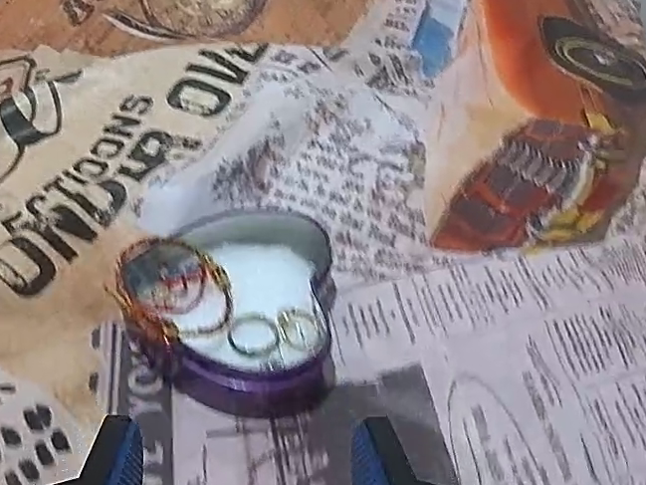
20 centimetres wide hole, the heart-shaped tin near 249,313 pass or not
Reply YES or NO.
YES
How far off is the heart-shaped tin near 249,313 from whoever took this picture? Spell it out.
twenty-seven centimetres
